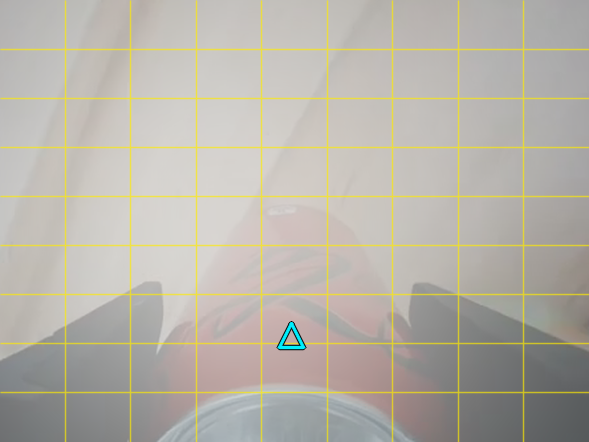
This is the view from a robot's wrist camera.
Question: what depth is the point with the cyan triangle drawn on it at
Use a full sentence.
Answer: In this image, the depth of the point with the cyan triangle drawn on it is roughly 2.9 inches.

